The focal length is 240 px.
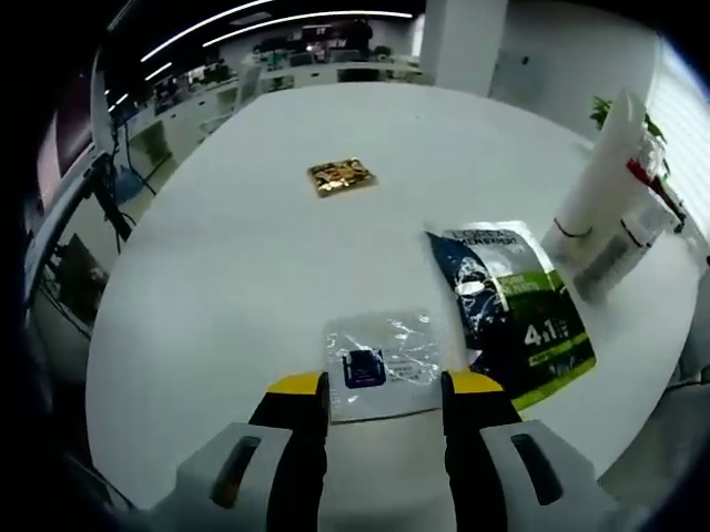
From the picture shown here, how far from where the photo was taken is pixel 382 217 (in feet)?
0.667

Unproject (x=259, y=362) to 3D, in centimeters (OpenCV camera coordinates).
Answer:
(-7.3, 5.6, 12.4)

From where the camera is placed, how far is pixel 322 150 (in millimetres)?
286

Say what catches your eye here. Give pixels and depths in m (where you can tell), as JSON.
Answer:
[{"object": "white tube", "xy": [599, 172]}, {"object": "small gold-brown packet", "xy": [342, 175], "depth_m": 0.242}, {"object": "white table", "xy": [244, 255], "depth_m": 0.173}, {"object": "clear plastic sachet", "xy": [383, 353]}]

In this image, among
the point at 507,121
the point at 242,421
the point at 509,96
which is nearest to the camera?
the point at 242,421

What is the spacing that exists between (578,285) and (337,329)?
224mm

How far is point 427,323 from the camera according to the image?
146 mm

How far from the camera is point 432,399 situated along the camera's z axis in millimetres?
117

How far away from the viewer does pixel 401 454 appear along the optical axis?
0.322 feet

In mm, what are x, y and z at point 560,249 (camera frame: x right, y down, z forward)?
(176, -22, 176)

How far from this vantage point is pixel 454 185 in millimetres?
243

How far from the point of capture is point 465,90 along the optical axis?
1926 mm

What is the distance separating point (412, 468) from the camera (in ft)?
0.305

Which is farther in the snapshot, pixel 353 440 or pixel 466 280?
pixel 466 280

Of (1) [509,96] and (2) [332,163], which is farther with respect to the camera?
(1) [509,96]

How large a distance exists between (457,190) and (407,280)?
0.457ft

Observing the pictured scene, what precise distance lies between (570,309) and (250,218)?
11.95 inches

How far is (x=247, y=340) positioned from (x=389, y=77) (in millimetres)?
3413
